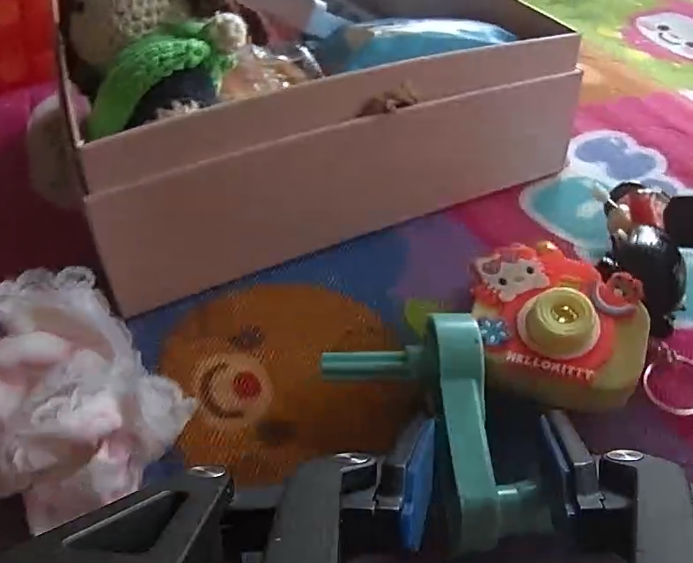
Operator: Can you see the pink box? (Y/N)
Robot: Y
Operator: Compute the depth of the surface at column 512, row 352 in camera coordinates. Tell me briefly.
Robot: The z-distance from the camera to the surface at column 512, row 352 is 17.5cm.
